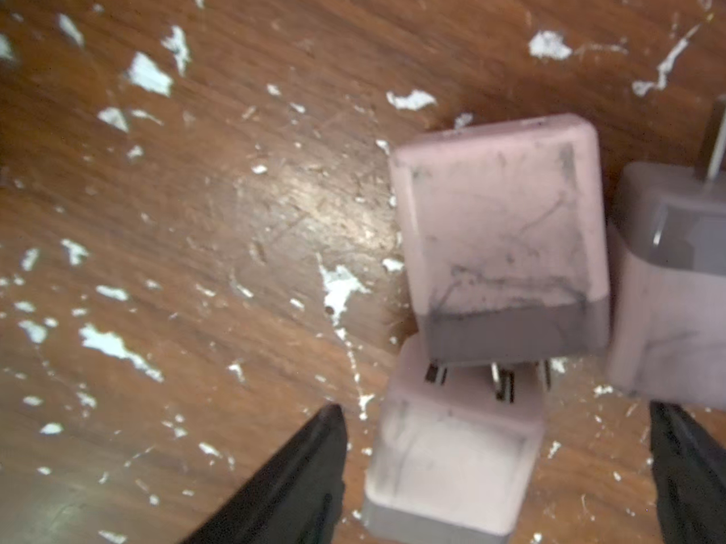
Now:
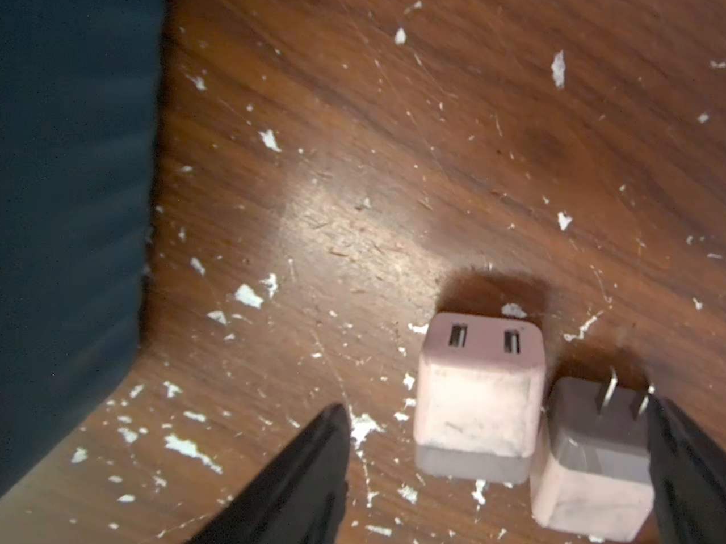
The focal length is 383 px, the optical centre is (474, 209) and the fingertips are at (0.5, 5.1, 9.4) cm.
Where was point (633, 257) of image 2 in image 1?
out of view
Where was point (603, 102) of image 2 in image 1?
out of view
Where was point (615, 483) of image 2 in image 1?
out of view
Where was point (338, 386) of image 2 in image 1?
[297, 221]
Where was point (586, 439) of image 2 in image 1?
[691, 204]
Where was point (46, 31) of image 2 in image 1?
out of view
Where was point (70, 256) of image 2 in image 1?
out of view
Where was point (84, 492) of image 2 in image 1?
out of view
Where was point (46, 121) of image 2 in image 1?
out of view
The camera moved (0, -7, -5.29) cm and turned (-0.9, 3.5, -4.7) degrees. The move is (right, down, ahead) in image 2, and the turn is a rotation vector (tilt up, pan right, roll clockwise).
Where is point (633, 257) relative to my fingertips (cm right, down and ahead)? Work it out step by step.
Same point in image 1: out of view, so can't triangulate
Estimated depth ≈ 13.3 cm
Right of the camera = (x - centre x) * depth / focal length = (633 - 474) * 13.3 / 383 = 5.5 cm
Down from the camera = (y - centre y) * depth / focal length = (257 - 209) * 13.3 / 383 = 1.7 cm
From the fingertips = (right, down, depth) - fingertips = (5.5, 1.7, 13.3) - (0.5, 5.1, 9.4) = (5.0, -3.4, 3.9) cm
Between the fingers? no
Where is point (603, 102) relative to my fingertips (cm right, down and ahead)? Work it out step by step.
Same point in image 1: out of view, so can't triangulate
Estimated depth ≈ 11.8 cm
Right of the camera ≈ 4.0 cm
Down from the camera ≈ -3.1 cm
From the fingertips = (right, down, depth) - fingertips = (4.0, -3.1, 11.8) - (0.5, 5.1, 9.4) = (3.5, -8.2, 2.4) cm
Between the fingers? no
